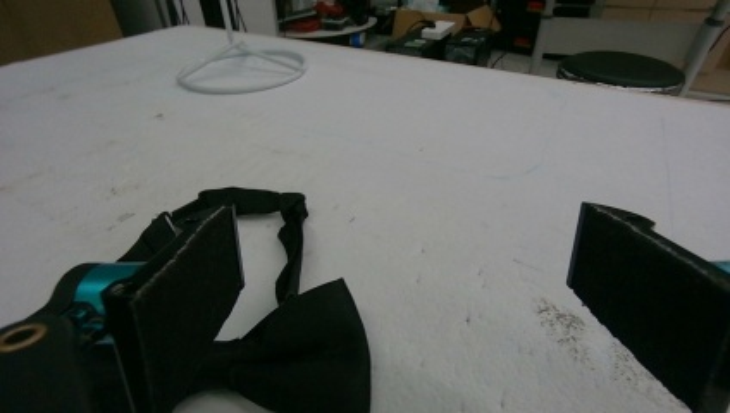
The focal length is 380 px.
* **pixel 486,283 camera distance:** 6.5 inches
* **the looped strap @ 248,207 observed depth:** 8.0 inches
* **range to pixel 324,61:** 17.0 inches
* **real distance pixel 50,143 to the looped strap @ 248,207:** 8.0 inches
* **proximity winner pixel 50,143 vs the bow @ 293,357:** the bow @ 293,357
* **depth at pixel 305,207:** 8.0 inches
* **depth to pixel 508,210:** 8.1 inches
